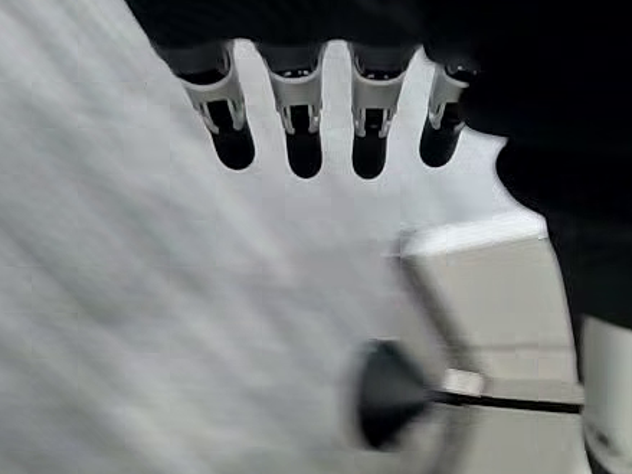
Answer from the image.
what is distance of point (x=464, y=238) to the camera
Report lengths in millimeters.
1287 mm
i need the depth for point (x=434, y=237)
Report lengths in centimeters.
118 cm
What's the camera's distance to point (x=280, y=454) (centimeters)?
76 cm
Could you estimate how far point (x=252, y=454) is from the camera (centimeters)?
72 cm
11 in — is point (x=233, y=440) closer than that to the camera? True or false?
False
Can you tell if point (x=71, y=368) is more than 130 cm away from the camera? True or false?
False
